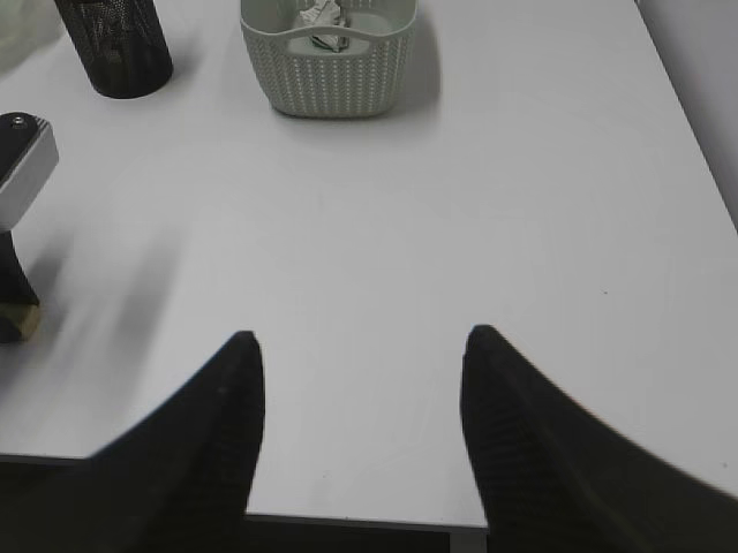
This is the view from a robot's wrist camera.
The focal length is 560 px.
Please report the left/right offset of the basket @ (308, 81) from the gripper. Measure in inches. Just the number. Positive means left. 1.6
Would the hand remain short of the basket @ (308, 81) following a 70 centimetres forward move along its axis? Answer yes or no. no
